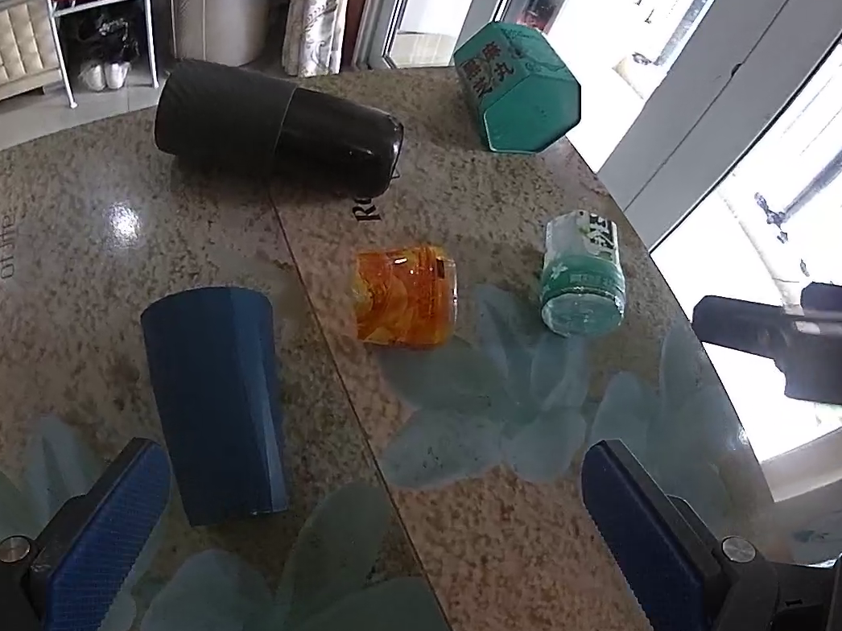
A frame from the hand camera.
Q: To slide the orange jar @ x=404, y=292 until it touches the blue cup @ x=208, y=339, which way, left or right, must the orange jar be pushed as seen in the image?
(A) left (B) right
A: A
Q: Suppose this photo were printed on window glass so it reads correctly from indoors. Seen from outdoors, is the orange jar to the right or left of the blue cup?
(A) left (B) right
A: A
